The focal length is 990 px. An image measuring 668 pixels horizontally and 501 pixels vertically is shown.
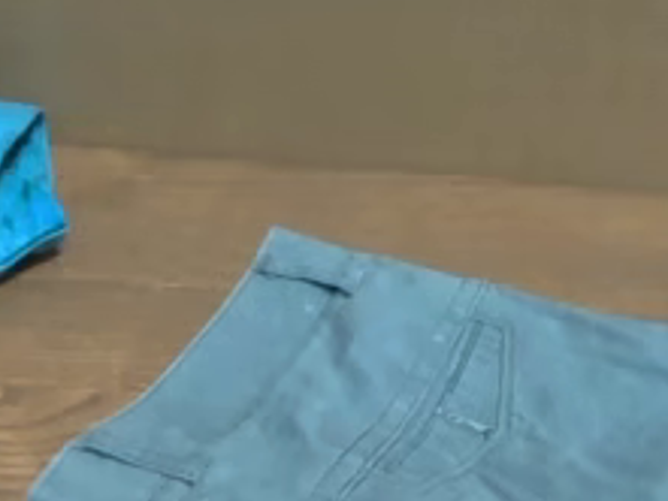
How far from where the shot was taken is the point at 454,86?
604mm

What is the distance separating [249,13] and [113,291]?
20.1 centimetres

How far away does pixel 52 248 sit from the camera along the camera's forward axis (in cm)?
48.7

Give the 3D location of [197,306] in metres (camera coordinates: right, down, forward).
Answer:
(-0.065, 0.026, 0.458)

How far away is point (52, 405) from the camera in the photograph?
1.246 feet

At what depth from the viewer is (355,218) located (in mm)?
561

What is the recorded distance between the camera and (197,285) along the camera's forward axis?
18.70 inches

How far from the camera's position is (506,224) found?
0.58 metres

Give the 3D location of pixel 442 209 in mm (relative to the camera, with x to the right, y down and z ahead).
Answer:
(62, -23, 583)

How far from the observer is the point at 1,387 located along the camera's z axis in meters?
0.39

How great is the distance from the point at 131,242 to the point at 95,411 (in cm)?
14.2

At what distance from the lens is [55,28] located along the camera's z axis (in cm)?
57.1

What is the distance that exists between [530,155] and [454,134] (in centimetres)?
5.1

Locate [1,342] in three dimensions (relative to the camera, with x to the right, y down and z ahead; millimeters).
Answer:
(-144, 40, 413)

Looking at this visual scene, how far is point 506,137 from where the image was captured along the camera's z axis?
0.62 meters

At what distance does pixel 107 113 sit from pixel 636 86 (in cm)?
32.2
